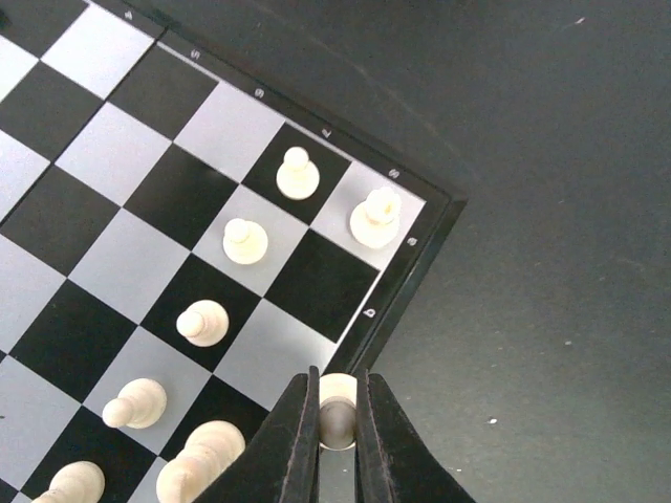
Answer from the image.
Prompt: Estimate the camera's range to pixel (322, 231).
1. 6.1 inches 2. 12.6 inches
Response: 1

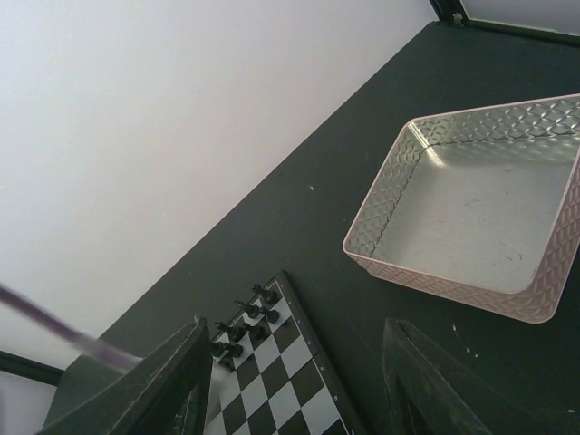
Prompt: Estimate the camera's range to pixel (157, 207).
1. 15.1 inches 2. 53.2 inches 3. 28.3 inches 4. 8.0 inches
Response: 3

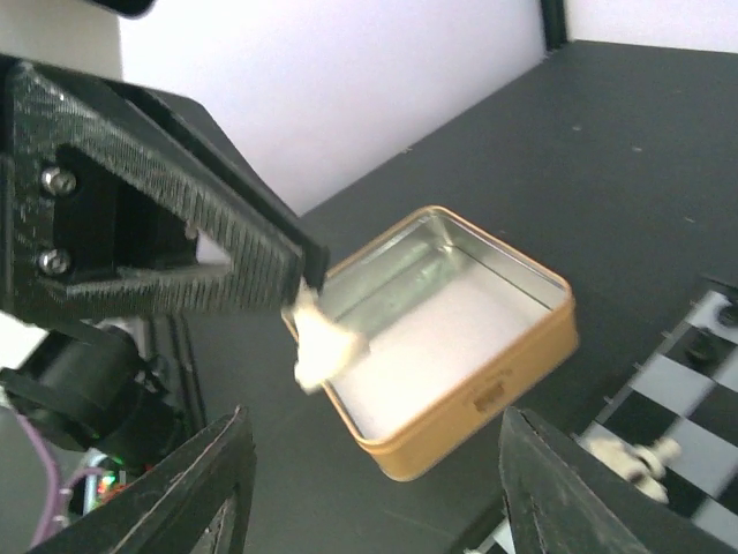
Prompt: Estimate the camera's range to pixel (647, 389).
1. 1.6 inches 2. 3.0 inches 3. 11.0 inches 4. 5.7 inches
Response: 3

